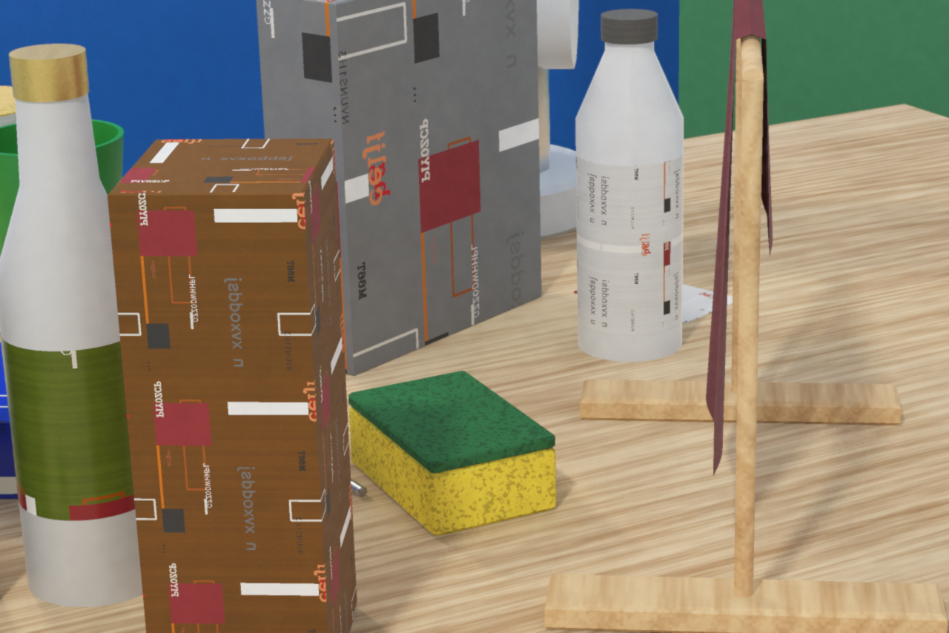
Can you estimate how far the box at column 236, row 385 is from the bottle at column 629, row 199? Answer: They're about 39.5 centimetres apart.
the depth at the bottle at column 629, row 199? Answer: I'd say 109.7 centimetres.
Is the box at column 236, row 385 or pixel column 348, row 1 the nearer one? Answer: Pretty sure it's the box at column 236, row 385.
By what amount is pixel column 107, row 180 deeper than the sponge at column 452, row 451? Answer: Roughly 25.4 centimetres.
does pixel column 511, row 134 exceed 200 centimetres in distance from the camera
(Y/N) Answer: N.
